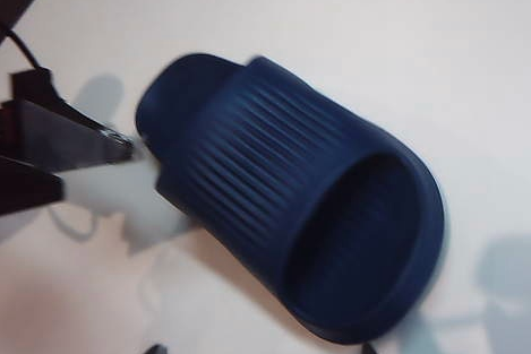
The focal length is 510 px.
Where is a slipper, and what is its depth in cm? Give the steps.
Pixel: (266, 191)
Edge pixels: (231, 250), (355, 115)
Size in pixels = √((355 − 231)² + (250 − 115)²) = 183 px
Actual size ≈ 9.8 cm
Depth = focal length × actual size ÷ size in pixels = 510 × 9.8 ÷ 183 = 27.3 cm
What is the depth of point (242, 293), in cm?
30.8
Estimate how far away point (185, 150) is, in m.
0.274
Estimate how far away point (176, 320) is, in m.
0.324
